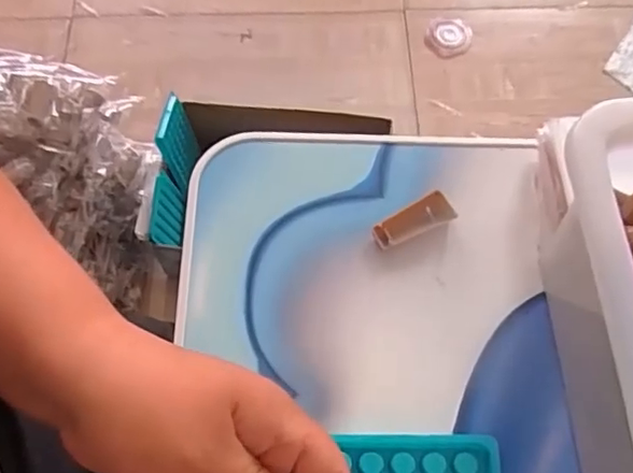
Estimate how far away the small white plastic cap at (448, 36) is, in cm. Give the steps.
Opposite edges: (424, 38), (472, 38)
Real size ~ 8.6 cm
Apparent size = 472 - 424 = 48 px
Focal length ~ 610 px
Depth = focal length * real size / apparent size = 610 * 8.6 / 48 = 109.3 cm
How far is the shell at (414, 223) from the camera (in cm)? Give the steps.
Opposite edges: (374, 239), (448, 202)
Real size ~ 5.0 cm
Apparent size = sqrt((448 - 374)**2 + (239 - 202)**2) = 83 px
Depth = focal length * real size / apparent size = 610 * 5.0 / 83 = 36.7 cm
